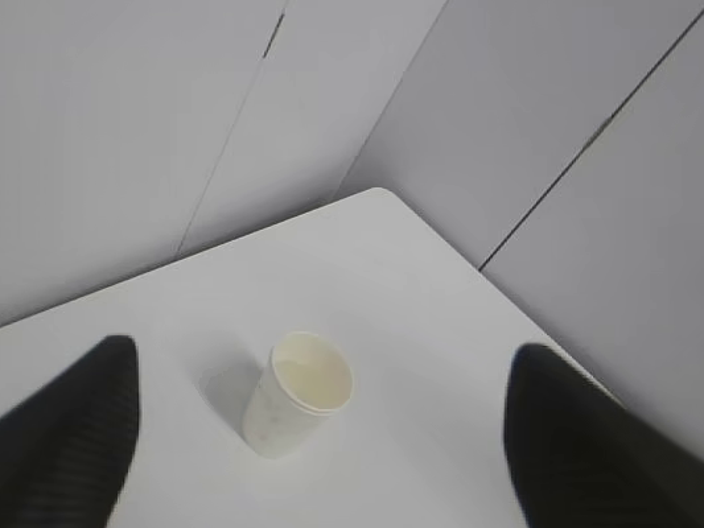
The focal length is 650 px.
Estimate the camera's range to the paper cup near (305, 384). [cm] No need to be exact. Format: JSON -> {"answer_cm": 55}
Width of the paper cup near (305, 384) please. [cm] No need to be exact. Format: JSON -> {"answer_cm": 6}
